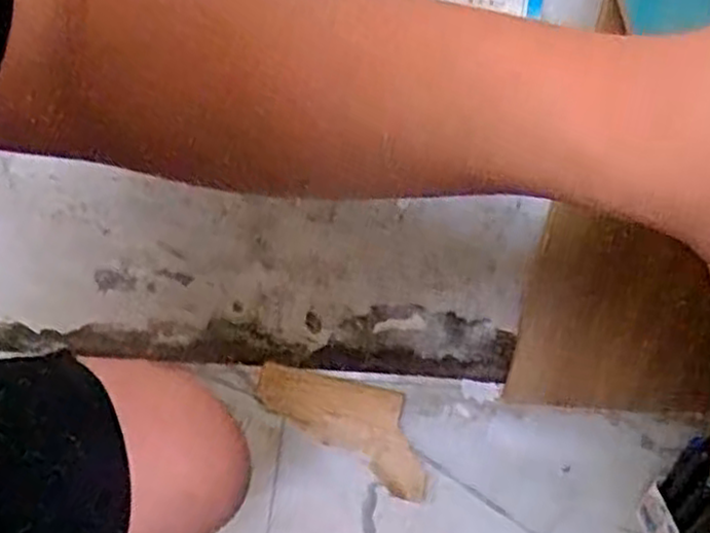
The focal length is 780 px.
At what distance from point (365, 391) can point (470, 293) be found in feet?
0.675

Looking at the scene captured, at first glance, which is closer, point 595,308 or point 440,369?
point 595,308

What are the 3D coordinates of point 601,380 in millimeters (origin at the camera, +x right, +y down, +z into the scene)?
(305, 140, 962)

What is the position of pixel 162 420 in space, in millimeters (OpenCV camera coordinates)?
(-142, 114, 580)

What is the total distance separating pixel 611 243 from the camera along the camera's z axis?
31.35 inches

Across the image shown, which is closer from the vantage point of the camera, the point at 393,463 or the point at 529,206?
the point at 529,206

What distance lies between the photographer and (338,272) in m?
0.902

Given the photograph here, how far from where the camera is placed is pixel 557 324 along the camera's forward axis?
92.8 centimetres

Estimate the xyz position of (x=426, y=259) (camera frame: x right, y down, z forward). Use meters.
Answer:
(0.080, -0.007, 0.867)

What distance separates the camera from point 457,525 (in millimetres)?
914

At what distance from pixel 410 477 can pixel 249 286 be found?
11.93 inches

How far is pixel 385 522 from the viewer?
0.911m

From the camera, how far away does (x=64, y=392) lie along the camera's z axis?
1.782 feet

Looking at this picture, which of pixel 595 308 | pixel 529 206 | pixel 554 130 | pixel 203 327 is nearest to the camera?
pixel 554 130

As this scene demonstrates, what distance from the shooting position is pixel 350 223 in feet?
2.724

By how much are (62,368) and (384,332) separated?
49.4cm

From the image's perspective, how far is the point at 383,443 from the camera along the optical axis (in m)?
0.975

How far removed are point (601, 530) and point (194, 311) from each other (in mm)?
549

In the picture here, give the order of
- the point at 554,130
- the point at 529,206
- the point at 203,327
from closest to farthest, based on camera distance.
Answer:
the point at 554,130, the point at 529,206, the point at 203,327

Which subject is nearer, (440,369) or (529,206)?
(529,206)

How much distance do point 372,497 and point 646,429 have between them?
348mm

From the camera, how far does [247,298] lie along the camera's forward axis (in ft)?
3.121

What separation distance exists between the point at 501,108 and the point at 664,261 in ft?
1.974
